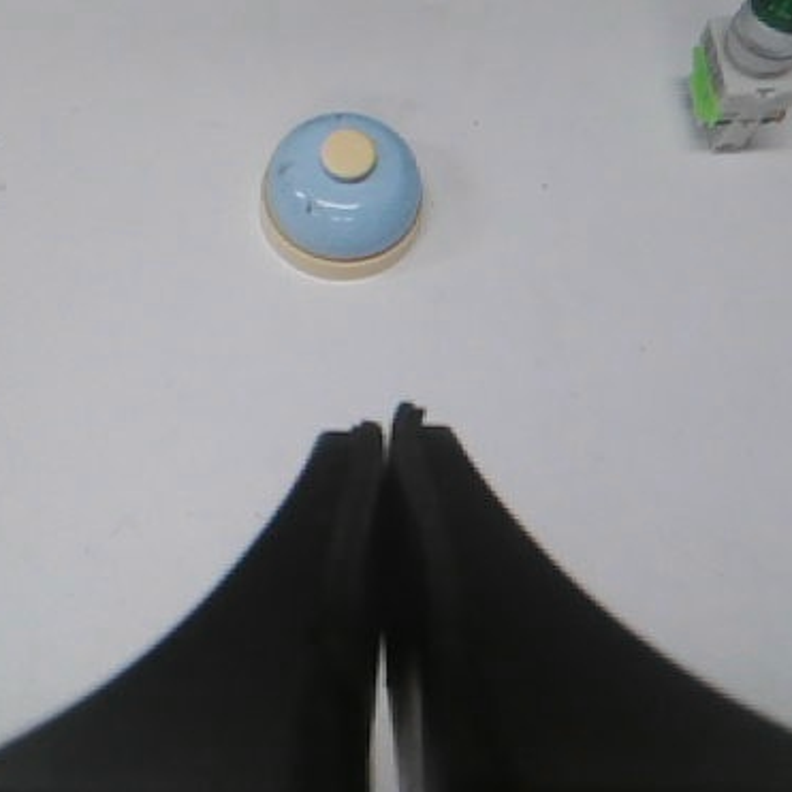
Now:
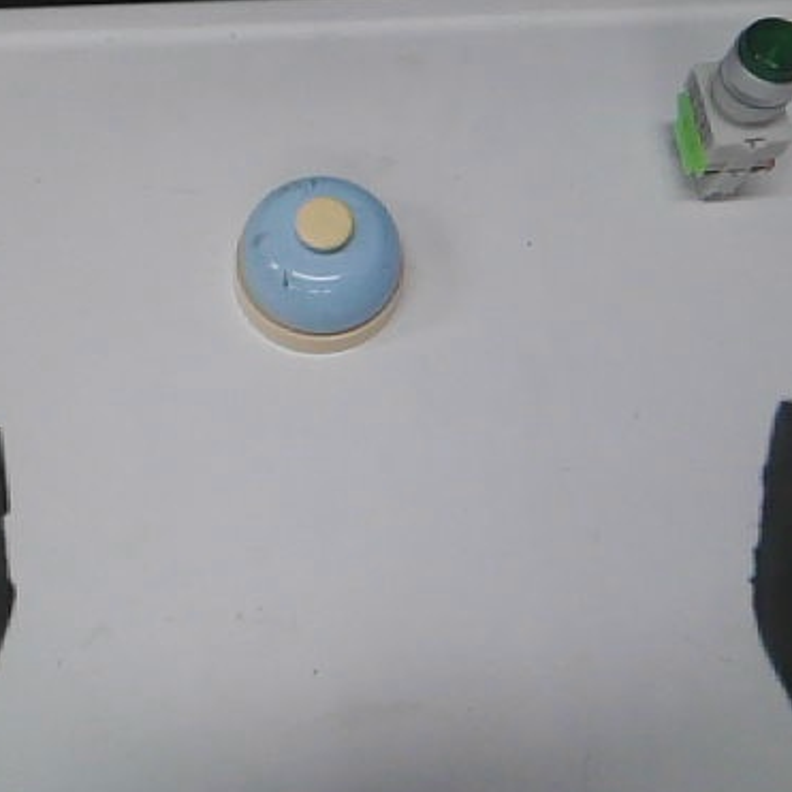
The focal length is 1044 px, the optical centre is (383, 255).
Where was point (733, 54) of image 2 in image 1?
[746, 6]
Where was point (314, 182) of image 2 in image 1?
[340, 117]
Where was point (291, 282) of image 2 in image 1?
[314, 210]
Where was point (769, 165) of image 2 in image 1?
[780, 116]
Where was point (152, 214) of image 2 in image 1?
[183, 147]
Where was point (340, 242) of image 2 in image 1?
[363, 172]
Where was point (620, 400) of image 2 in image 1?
[626, 336]
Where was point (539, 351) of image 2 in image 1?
[549, 288]
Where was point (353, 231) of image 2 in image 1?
[375, 162]
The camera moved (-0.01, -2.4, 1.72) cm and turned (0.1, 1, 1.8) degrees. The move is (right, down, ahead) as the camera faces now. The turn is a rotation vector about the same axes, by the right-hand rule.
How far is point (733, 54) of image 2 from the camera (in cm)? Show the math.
In image 1: (746, 6)
Lens distortion: small
With the camera's turn undone = (746, 6) rotated by (-0.1, -1, -1.8) degrees = (718, -2)
Parallax in y = -2 - 54 = -56 px
Pixels from centre = -2 - 255 = -257 px
Depth = (focal length * move down - pixels from centre * move ahead) / parallax = (1044 * (-2.4) - (-257) * 1.72) / (-56) = (-2505.6 - (-442.04)) / (-56) = -2063.56 / (-56) = 36.8 cm
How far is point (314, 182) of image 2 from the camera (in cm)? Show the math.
In image 1: (340, 117)
Lens distortion: small
With the camera's turn undone = (340, 117) rotated by (-0.1, -1, -1.8) degrees = (317, 120)
Parallax in y = 120 - 182 = -62 px
Pixels from centre = 120 - 255 = -135 px
Depth = (focal length * move down - pixels from centre * move ahead) / parallax = (1044 * (-2.4) - (-135) * 1.72) / (-62) = (-2505.6 - (-232.2)) / (-62) = -2273.4 / (-62) = 36.7 cm
